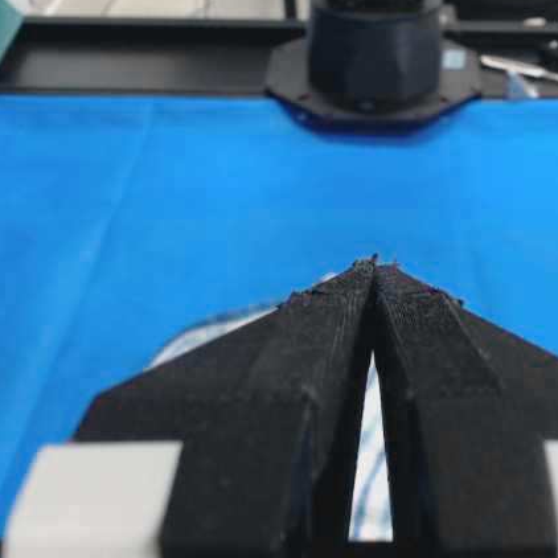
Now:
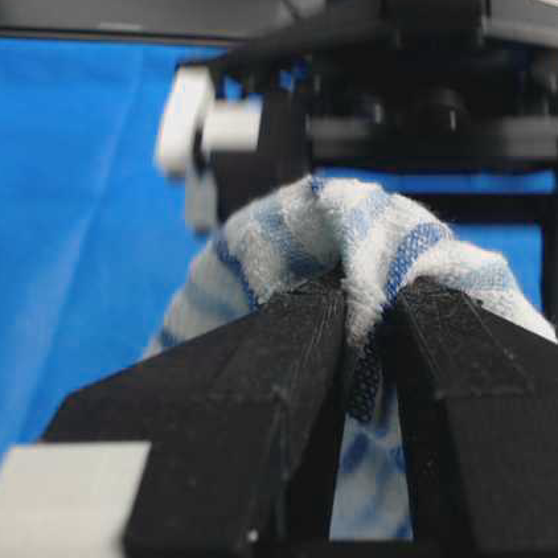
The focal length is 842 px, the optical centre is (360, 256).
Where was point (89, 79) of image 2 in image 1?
[107, 124]
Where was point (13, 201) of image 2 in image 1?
[44, 207]
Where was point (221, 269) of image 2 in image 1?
moved
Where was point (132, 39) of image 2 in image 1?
[144, 96]
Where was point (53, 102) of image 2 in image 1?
[77, 140]
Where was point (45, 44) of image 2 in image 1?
[69, 101]
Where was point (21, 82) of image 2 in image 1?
[49, 127]
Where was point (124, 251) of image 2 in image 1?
[140, 238]
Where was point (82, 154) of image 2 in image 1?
[102, 174]
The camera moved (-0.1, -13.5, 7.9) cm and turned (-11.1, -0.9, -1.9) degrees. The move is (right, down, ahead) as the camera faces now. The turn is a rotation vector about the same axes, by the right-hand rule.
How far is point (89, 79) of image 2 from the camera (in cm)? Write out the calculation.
Same point in image 1: (107, 124)
Lens distortion: small
Without the rotation = (107, 124) rotated by (11.1, 0.9, 1.9) degrees = (116, -58)
Disparity in y = -58 - 79 = -137 px
Pixels from centre = -58 - 256 = -314 px
Depth = (focal length × move down - pixels from centre × move ahead) / disparity = (842 × (-13.5) - (-314) × 7.9) / (-137) = (-11367 - (-2480.6)) / (-137) = -8886.4 / (-137) = 64.9 cm
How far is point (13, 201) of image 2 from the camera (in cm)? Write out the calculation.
Same point in image 1: (44, 207)
Lens distortion: small
Without the rotation = (44, 207) rotated by (11.1, 0.9, 1.9) degrees = (54, 29)
Disparity in y = 29 - 201 = -172 px
Pixels from centre = 29 - 256 = -227 px
Depth = (focal length × move down - pixels from centre × move ahead) / disparity = (842 × (-13.5) - (-227) × 7.9) / (-172) = (-11367 - (-1793.3)) / (-172) = -9573.7 / (-172) = 55.7 cm
